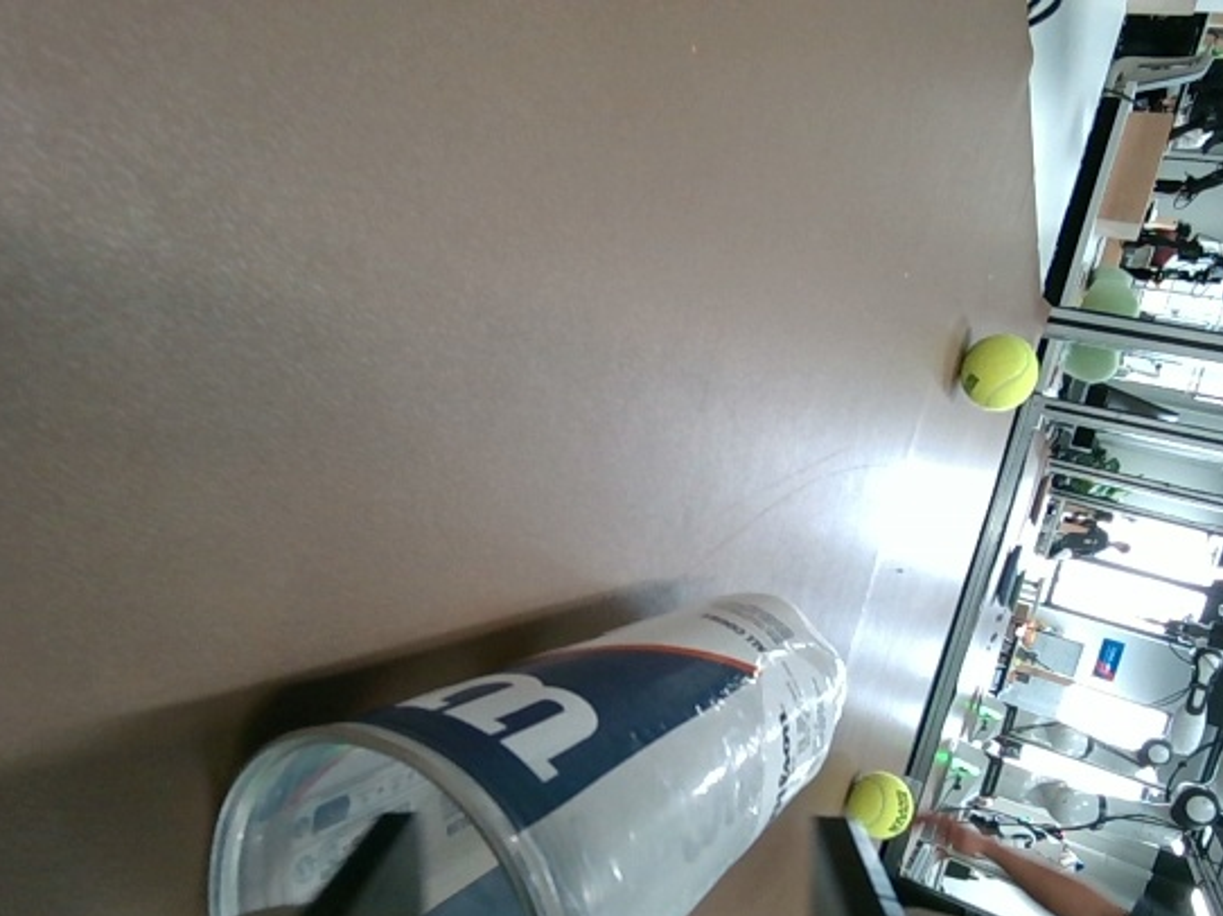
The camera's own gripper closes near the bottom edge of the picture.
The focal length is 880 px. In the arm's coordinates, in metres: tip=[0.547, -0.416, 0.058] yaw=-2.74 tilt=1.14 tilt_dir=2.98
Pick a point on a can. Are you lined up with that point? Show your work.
Can: pixel (617, 765)
Spot straight below the gripper: (615, 881)
Offset right in the image: about 0.019 m
Offset up in the image: about 0.008 m
Image right, in the arm's axes = (cos(yaw), sin(yaw)) = (cos(-2.74), sin(-2.74)) = (-0.920, -0.391)
Image up, in the arm's axes = (-sin(yaw), cos(yaw)) = (0.391, -0.920)
Move = offset right * image right + offset up * image up = 0.019 * (-0.920, -0.391) + 0.008 * (0.391, -0.920) = (-0.014, -0.015) m
New position = tip + move = (0.547, -0.416) + (-0.014, -0.015) = (0.533, -0.431) m
Distance to move = sqrt((-0.014)^2 + (-0.015)^2) = 0.021 m
Lined up (within 0.02 m)? 0.021 >= 0.02, so no
